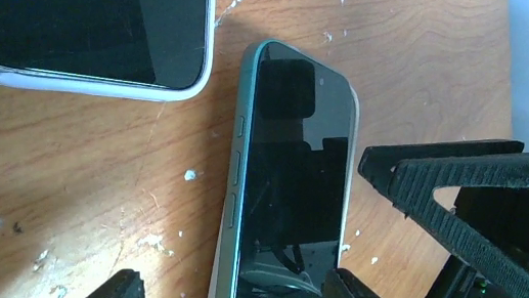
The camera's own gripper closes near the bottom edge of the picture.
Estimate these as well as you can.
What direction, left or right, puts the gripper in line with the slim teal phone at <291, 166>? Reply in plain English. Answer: The slim teal phone at <291, 166>? right.
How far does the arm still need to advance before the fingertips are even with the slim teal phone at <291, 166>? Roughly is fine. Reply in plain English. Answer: Looks like 6 cm.
